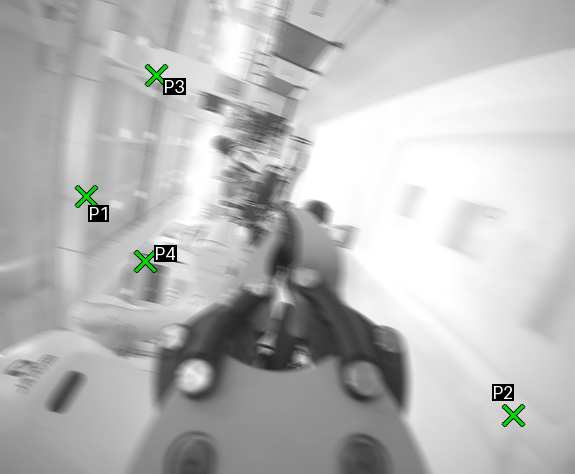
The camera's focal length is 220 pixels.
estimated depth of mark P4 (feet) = 17.6
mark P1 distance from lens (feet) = 9.9
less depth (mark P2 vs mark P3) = mark P2
